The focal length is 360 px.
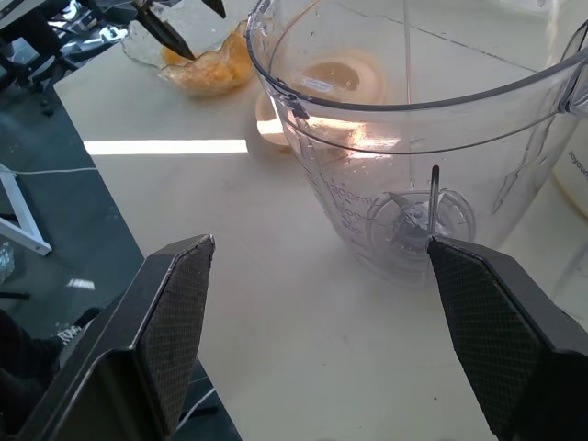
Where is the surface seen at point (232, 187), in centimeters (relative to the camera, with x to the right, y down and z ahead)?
(-5.8, -3.3, 35.3)

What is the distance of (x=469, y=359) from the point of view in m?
0.077

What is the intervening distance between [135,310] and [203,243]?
0.027 m

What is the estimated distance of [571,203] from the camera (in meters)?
0.242

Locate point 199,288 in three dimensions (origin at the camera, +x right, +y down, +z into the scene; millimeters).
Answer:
(-22, 16, 87)

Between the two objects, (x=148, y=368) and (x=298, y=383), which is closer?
(x=148, y=368)

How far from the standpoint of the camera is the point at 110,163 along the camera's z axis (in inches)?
16.75

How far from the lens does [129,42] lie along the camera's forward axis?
1.407 ft

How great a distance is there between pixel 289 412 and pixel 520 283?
0.659 ft

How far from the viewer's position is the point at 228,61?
401 millimetres

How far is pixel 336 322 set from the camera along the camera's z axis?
252 millimetres

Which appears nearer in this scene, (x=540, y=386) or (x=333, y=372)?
(x=540, y=386)

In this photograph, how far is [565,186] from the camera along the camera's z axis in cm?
23.7

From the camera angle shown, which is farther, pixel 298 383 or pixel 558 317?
pixel 298 383

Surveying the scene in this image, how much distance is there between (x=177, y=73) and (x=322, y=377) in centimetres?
35.8

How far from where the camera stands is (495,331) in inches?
2.69

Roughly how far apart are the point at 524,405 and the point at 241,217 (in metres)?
0.285

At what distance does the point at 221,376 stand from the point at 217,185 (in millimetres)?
182

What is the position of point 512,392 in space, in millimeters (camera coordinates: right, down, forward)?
(39, 30, 64)

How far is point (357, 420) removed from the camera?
216 millimetres
